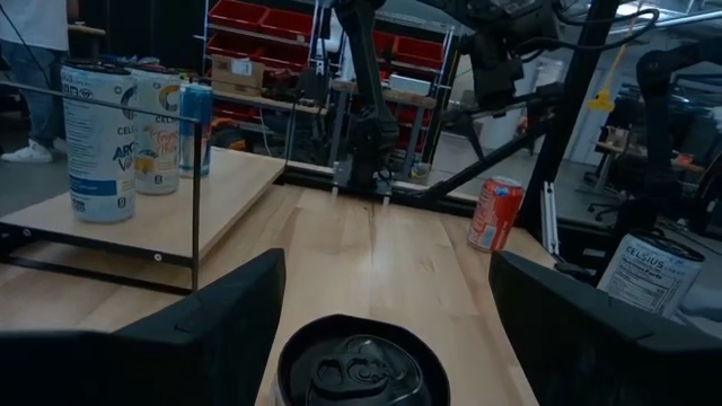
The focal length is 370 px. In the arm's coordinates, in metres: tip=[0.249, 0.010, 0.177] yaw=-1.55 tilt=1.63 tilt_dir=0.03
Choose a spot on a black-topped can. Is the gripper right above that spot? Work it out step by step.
Black-topped can: pixel (351, 363)
Where the gripper would land: (374, 361)
Error right in the image: about -0.007 m
Error up in the image: about -0.003 m
Image right, in the arm's axes = (cos(yaw), sin(yaw)) = (cos(-1.55), sin(-1.55)) = (0.021, -1.000)
Image up, in the arm's axes = (-sin(yaw), cos(yaw)) = (1.000, 0.021)
Move = error right * image right + error up * image up = -0.007 * (0.021, -1.000) + (-0.003) * (1.000, 0.021) = (-0.003, 0.007) m
New position = tip + move = (0.249, 0.010) + (-0.003, 0.007) = (0.246, 0.017) m
Distance to move = sqrt((-0.003)^2 + 0.007^2) = 0.008 m
Lined up (within 0.02 m)? 0.008 < 0.02, so yes
